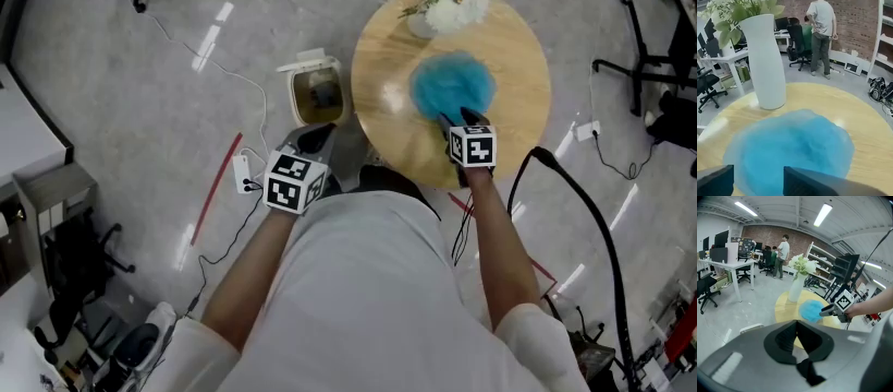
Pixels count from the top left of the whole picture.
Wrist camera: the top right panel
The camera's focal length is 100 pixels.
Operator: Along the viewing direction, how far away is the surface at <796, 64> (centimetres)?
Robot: It's about 280.5 cm away.
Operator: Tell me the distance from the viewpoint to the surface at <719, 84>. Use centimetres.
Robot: 189.8 cm from the camera.
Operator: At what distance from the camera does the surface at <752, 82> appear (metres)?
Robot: 1.938 m, roughly.
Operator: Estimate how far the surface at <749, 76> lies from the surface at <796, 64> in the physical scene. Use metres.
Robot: Somewhere around 1.364 m.
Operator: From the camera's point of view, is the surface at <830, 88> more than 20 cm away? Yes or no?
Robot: yes
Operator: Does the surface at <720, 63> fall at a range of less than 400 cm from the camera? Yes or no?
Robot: yes
